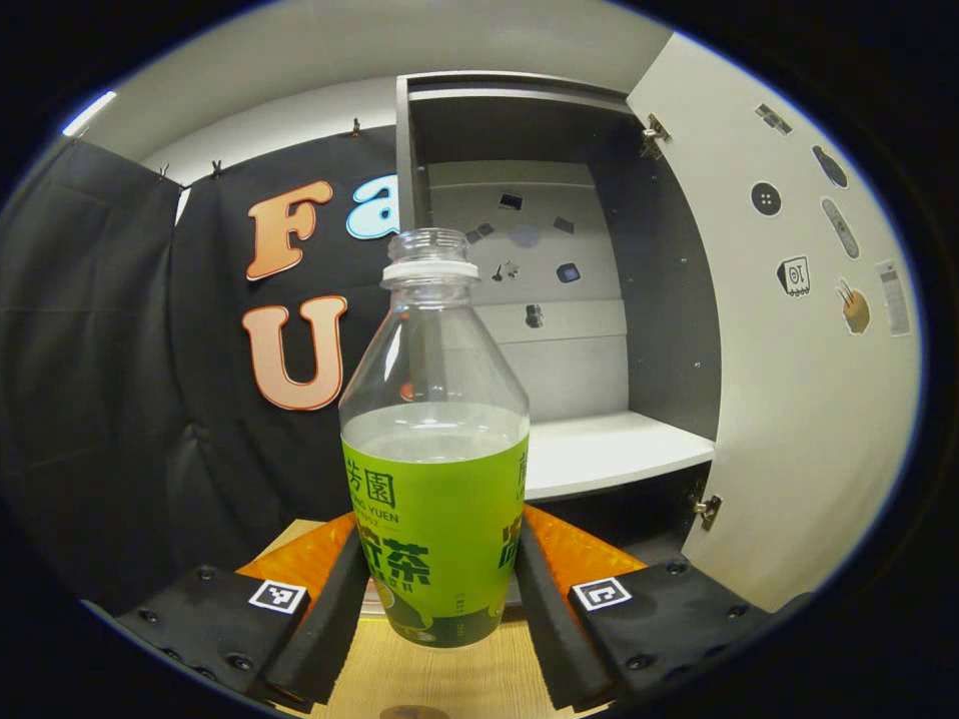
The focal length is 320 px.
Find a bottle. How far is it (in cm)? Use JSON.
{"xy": [434, 404], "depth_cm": 9.0}
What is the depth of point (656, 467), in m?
0.268
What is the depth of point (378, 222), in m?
0.749
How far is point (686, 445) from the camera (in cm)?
30.0
